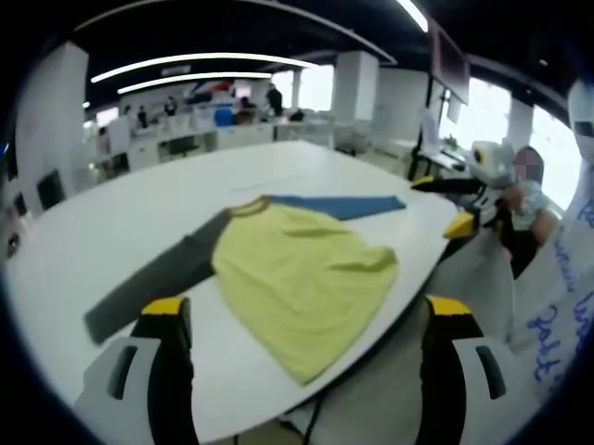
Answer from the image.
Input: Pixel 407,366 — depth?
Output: It's about 19.4 centimetres away.
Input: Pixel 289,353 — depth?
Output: It's about 21.5 centimetres away.
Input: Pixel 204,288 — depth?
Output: It's about 29.1 centimetres away.
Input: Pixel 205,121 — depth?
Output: It's about 204.7 centimetres away.
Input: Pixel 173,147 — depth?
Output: It's about 255.9 centimetres away.
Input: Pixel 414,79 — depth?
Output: It's about 324.1 centimetres away.
